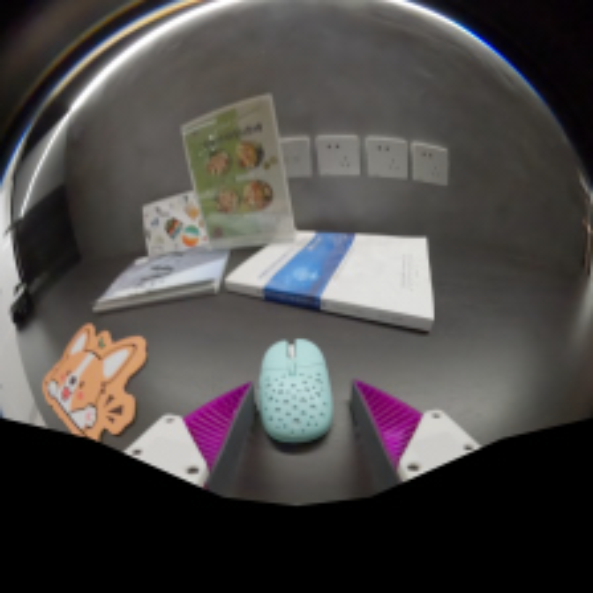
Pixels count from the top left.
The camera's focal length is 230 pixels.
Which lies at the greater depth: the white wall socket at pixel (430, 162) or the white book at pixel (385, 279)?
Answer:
The white wall socket
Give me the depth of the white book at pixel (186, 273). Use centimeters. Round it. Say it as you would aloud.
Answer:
Forty-one centimetres
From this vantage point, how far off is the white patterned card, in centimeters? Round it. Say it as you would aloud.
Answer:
Fifty-three centimetres
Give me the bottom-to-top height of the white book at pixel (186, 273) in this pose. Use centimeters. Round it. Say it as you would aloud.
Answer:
Two centimetres
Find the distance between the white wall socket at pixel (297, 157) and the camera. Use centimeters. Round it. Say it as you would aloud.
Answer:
Forty-three centimetres
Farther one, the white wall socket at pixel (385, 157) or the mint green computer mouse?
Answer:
The white wall socket
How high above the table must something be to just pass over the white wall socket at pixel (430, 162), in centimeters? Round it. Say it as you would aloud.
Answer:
Twenty-two centimetres
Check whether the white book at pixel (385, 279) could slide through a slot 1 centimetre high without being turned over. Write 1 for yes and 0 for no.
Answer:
0
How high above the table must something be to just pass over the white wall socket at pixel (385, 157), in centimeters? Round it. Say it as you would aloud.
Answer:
Twenty-two centimetres
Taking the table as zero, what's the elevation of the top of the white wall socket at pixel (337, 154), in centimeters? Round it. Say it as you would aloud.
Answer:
Twenty-three centimetres
